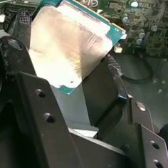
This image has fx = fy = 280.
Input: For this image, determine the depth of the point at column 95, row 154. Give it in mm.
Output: Maybe 85 mm.
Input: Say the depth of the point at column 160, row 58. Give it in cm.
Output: 37.0 cm or so.
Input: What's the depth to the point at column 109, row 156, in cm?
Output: Close to 8.8 cm.
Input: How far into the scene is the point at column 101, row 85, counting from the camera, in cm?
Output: It's about 14.0 cm away.
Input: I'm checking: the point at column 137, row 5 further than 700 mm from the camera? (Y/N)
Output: N
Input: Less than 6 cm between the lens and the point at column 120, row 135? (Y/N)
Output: N
